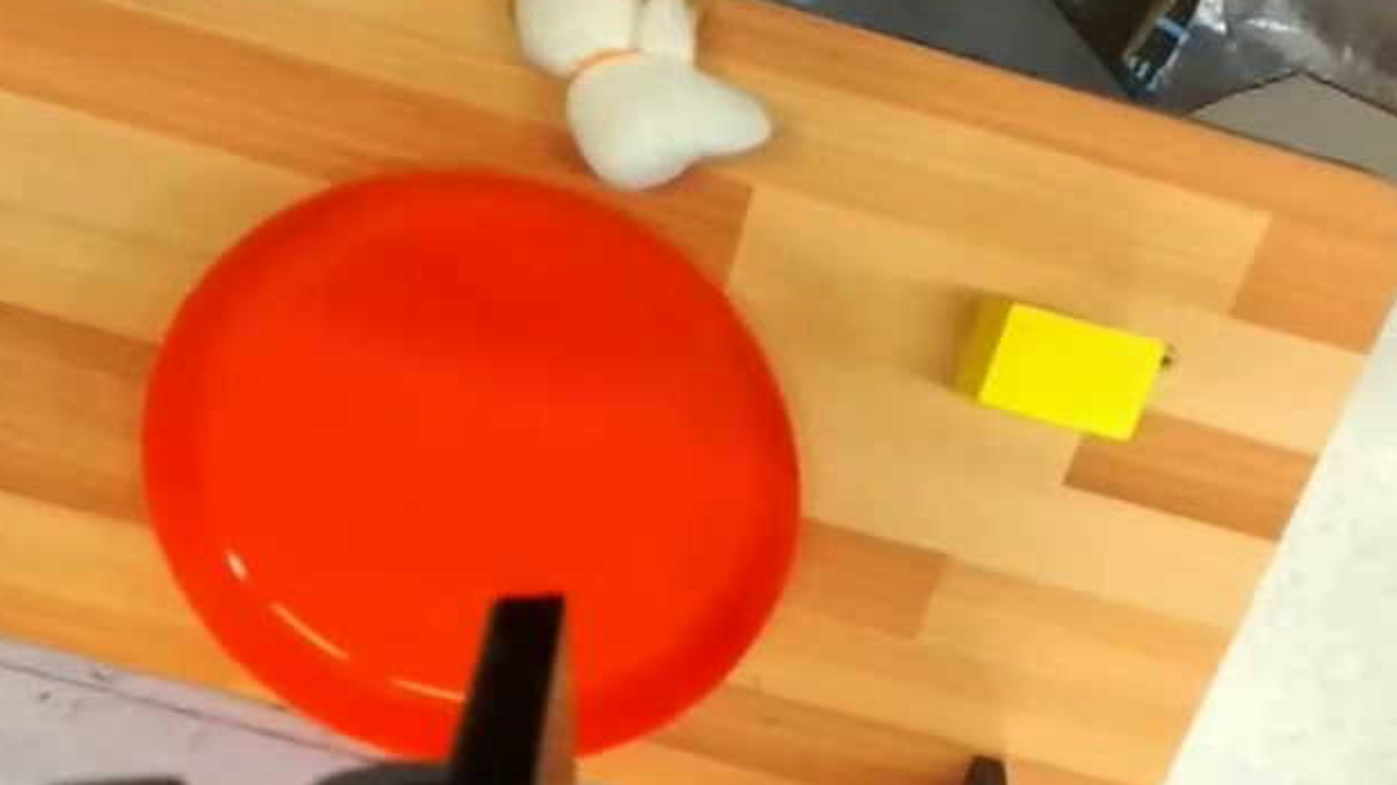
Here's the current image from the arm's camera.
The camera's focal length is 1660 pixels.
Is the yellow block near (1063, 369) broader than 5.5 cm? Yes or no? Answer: No
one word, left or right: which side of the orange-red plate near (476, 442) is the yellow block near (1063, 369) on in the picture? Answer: Right
